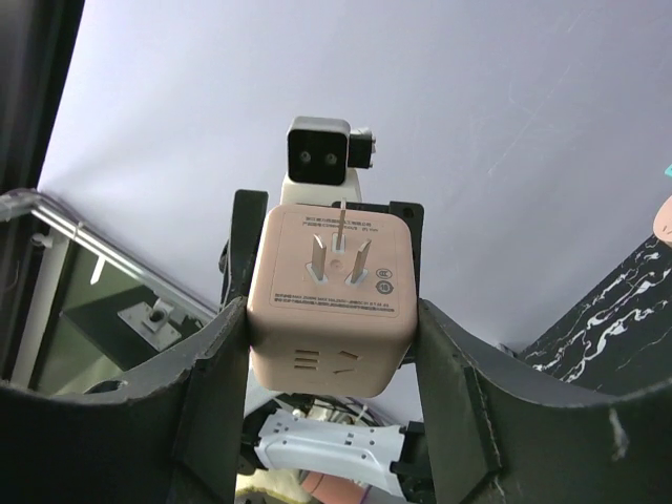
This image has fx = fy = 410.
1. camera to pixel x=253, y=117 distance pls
26.4 inches
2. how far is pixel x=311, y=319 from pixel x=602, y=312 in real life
21.9 inches
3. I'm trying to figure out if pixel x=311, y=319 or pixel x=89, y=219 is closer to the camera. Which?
pixel x=311, y=319
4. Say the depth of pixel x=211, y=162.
28.3 inches
